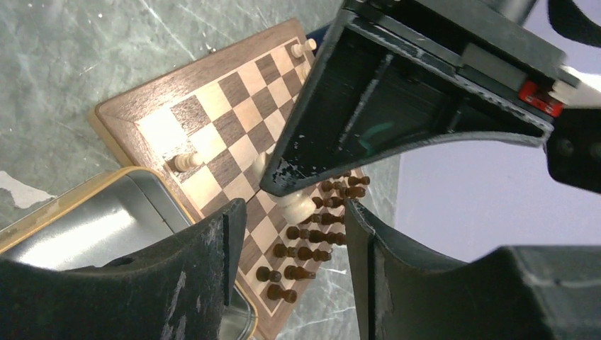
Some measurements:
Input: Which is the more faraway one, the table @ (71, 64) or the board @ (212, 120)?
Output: the board
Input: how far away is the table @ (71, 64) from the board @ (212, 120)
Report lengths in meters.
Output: ~0.116 m
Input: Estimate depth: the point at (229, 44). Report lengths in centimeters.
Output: ~35.3 cm
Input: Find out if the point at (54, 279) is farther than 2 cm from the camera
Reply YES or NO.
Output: YES
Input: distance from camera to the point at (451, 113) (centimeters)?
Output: ~12.7 cm
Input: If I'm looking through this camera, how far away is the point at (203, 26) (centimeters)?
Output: ~32.8 cm
